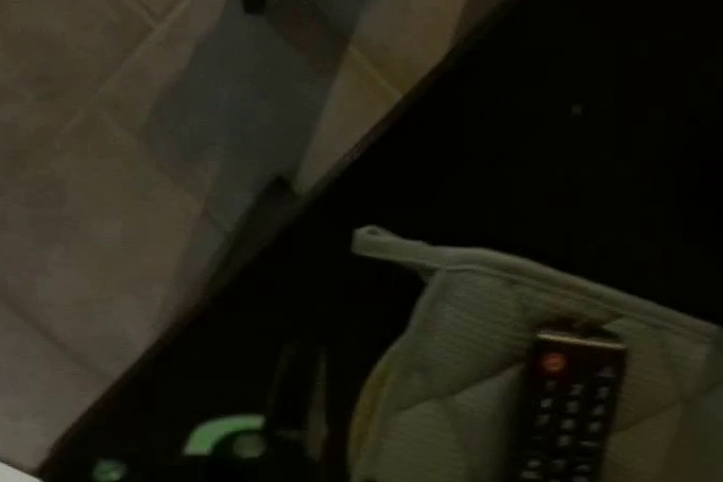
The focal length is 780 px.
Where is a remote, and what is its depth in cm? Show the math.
Pixel: (577, 357)
Edge pixels: (515, 427), (604, 446)
Size in pixels = √((604 - 515)² + (446 - 427)²) = 91 px
Real size ≈ 4.2 cm
Depth = focal length · real size / size in pixels = 780 · 4.2 / 91 = 36.0 cm
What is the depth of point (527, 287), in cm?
35.2
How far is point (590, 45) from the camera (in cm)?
33.3
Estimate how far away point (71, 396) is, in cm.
115.2
